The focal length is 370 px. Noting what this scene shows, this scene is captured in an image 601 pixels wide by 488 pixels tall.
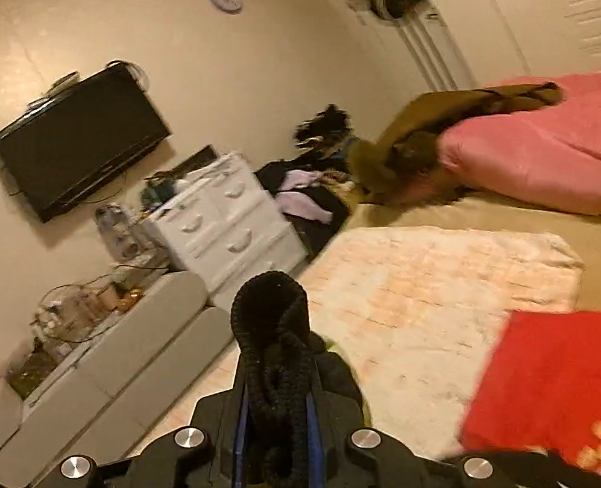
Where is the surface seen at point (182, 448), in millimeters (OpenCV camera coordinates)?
(-25, 43, 67)

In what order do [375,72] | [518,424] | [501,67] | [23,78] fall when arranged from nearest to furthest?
[518,424]
[23,78]
[501,67]
[375,72]

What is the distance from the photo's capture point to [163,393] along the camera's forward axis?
1281 mm

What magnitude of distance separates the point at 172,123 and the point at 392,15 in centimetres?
207.2

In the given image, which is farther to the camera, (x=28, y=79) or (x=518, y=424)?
(x=28, y=79)

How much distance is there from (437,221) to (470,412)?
22.91 inches

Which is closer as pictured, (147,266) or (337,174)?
(147,266)

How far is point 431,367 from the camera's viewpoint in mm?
509

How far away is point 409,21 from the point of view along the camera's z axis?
2598 millimetres

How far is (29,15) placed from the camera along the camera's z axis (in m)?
1.333

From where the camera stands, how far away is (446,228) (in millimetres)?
828

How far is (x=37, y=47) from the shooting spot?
137.9 centimetres

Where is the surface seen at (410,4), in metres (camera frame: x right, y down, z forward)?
(0.911, -1.946, 2.440)

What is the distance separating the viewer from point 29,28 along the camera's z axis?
134.2 centimetres

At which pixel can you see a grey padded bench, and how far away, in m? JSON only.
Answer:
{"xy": [135, 361], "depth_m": 1.248}

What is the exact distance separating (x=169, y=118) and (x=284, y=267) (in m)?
1.005

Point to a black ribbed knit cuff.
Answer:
(277,361)

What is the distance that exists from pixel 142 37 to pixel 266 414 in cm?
226.8

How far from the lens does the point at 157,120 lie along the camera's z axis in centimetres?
169.7
